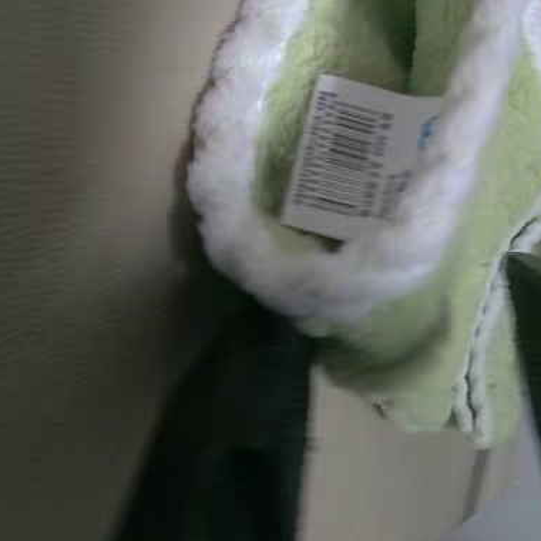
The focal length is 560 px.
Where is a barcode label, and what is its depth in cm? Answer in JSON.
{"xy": [366, 133], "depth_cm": 8.8}
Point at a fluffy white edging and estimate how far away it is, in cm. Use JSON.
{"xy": [322, 285], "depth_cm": 7.1}
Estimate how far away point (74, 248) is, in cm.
6.5
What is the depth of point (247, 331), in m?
0.075
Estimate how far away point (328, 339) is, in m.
0.080
